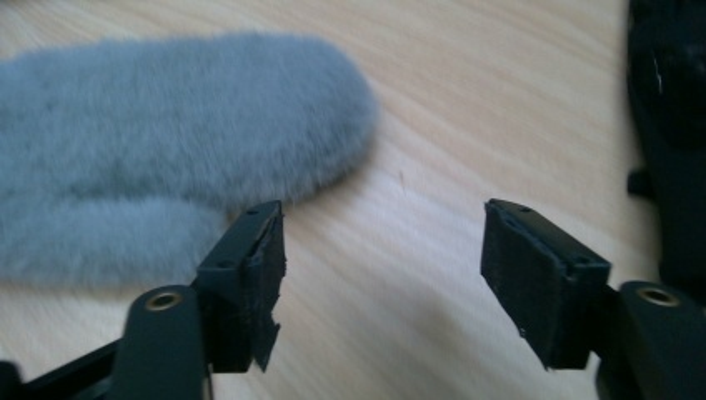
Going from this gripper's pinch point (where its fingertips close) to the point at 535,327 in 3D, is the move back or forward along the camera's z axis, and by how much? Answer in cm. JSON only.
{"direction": "back", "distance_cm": 3.7}

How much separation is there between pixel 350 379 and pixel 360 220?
5.7 cm

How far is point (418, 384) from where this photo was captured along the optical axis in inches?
4.62

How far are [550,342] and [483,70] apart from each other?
145 mm

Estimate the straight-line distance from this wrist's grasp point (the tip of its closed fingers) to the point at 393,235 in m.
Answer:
0.030

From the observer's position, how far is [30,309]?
13.0 cm

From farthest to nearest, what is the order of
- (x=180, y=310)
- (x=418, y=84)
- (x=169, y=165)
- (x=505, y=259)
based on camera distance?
1. (x=418, y=84)
2. (x=169, y=165)
3. (x=505, y=259)
4. (x=180, y=310)

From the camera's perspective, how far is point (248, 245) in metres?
0.074

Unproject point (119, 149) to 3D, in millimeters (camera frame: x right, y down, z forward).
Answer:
(-82, -18, 126)

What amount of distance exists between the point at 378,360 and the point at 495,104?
12.5cm

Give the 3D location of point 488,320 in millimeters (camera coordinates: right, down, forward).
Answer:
(48, 42, 126)

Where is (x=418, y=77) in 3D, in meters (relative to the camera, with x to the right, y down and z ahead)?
(0.033, -0.060, 0.178)

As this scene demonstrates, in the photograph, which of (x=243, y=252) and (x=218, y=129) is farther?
(x=218, y=129)

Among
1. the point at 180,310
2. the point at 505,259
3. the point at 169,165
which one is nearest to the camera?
the point at 180,310

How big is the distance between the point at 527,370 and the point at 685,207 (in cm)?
7.7

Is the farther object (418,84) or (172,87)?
(418,84)

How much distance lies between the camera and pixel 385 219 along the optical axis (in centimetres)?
14.4

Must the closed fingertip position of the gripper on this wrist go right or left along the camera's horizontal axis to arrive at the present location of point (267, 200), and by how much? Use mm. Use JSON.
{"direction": "left", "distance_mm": 40}

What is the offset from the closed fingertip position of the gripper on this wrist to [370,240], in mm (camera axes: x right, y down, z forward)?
(-2, 9, 28)

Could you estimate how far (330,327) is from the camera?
126 millimetres

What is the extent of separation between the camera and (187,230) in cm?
11.8

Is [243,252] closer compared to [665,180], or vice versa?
[243,252]

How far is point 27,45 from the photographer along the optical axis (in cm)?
19.7

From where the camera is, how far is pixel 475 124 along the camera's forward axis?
0.164 metres

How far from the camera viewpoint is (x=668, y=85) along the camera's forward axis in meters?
0.153

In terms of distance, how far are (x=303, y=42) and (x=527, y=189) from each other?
0.111 metres

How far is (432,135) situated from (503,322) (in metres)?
0.082
